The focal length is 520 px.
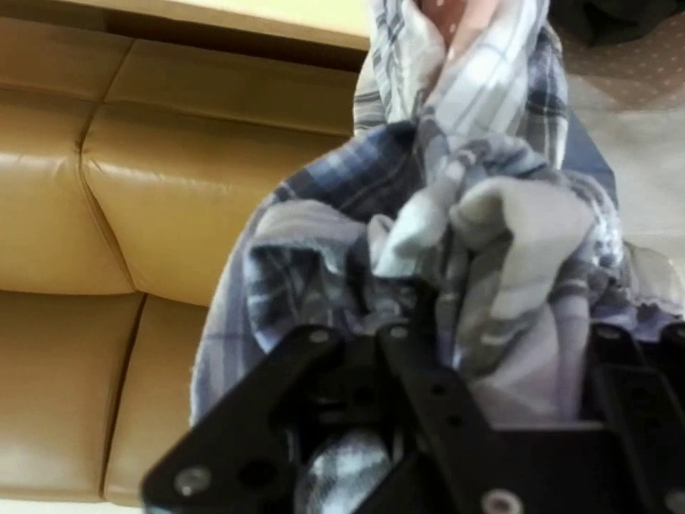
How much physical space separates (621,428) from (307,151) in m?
0.818

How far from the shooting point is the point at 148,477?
8.4cm

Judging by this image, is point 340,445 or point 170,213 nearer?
point 340,445

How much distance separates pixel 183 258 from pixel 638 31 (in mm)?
874

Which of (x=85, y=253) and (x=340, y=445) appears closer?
(x=340, y=445)

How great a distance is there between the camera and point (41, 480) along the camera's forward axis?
1157 mm

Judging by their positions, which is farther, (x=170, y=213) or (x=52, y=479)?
(x=52, y=479)

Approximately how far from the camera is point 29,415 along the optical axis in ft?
3.745

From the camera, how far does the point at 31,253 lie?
107.4 centimetres

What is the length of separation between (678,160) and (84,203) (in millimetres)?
889

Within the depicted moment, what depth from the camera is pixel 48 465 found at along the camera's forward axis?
1.148 metres

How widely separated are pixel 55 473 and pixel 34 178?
0.655 metres

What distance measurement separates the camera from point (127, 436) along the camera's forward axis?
1.160 metres

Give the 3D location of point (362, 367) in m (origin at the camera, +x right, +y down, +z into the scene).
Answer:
(0.004, 0.024, 0.116)

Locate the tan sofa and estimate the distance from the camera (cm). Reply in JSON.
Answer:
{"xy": [51, 208], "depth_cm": 94.7}

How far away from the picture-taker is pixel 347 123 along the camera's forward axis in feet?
2.990

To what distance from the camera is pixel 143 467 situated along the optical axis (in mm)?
1155

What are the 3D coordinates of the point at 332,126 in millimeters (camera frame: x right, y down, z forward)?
(-17, -225, 905)
